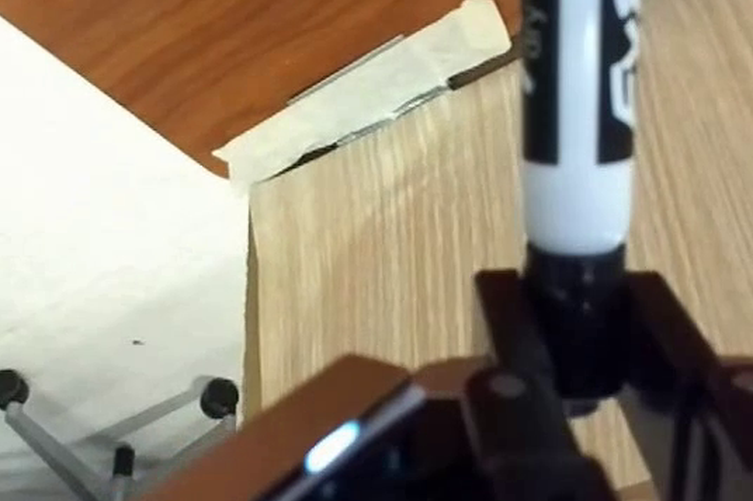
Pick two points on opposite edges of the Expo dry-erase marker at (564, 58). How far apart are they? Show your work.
Physical span ≈ 1.7 cm
Endpoints: (520, 58), (636, 59)
Apparent span = √((636 − 520)² + (59 − 58)²) = 116 px
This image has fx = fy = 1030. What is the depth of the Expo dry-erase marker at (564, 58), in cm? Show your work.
Distance from the camera = focal length × physical span ÷ apparent span = 1030 × 1.7 ÷ 116 = 15.1 cm
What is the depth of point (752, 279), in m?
0.26
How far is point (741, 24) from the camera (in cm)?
29.4
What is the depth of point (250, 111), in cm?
34.8
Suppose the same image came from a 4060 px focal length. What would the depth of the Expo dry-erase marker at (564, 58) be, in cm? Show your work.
Distance from the camera = focal length × physical span ÷ apparent span = 4060 × 1.7 ÷ 116 = 59.5 cm
